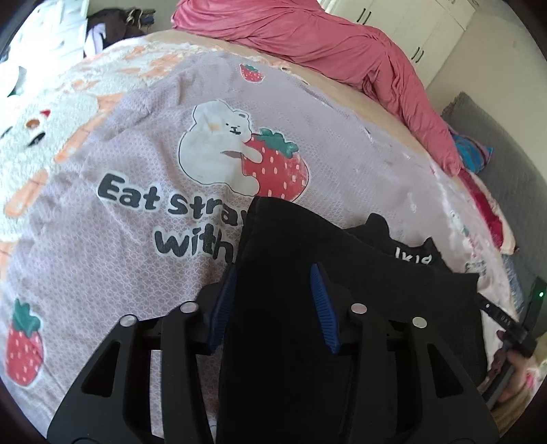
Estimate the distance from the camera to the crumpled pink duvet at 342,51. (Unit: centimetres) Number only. 68.0
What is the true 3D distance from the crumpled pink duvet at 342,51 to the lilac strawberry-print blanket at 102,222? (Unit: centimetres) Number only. 102.6
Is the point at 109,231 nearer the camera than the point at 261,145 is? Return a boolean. True
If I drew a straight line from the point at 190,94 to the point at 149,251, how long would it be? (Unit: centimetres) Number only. 22.4
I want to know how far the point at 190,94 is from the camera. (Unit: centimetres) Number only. 23.7
